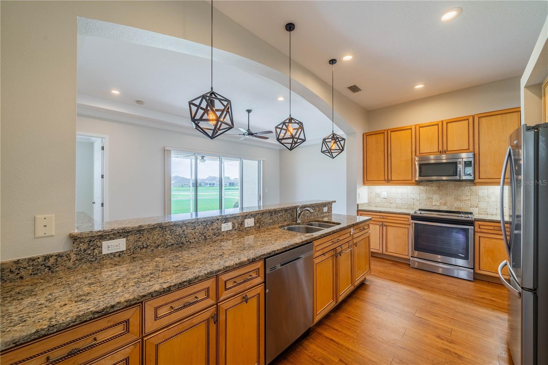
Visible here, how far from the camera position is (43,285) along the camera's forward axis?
110cm

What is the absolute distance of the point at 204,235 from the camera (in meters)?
1.92

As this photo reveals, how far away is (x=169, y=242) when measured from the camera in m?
1.71

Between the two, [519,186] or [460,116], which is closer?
[519,186]

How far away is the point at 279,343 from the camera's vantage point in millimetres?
1725

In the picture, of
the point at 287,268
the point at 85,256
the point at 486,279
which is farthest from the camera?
the point at 486,279

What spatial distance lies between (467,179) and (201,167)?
5434 millimetres

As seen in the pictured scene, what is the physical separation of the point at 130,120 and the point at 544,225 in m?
5.73

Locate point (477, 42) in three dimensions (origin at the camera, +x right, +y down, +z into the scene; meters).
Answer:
(2.23, -1.53, 2.42)

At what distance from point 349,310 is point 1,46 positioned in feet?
11.0

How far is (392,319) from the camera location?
7.50 ft

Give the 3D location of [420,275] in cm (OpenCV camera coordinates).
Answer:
(223, 142, 338)

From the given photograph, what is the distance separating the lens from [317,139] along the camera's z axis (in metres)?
6.73

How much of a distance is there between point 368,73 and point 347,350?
10.8 feet

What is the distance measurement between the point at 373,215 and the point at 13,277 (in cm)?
434

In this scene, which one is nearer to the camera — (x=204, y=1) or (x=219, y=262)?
(x=219, y=262)

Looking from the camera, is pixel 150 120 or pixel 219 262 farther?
pixel 150 120

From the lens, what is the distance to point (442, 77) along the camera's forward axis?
3225 millimetres

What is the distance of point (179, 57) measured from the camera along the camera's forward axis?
2.69m

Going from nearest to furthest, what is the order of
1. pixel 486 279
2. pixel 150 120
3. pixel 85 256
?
pixel 85 256 → pixel 486 279 → pixel 150 120

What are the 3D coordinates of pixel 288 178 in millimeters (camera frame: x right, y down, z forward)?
(498, -126, 7770)

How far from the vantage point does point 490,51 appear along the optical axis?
2574 mm

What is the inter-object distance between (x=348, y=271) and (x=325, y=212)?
3.35ft
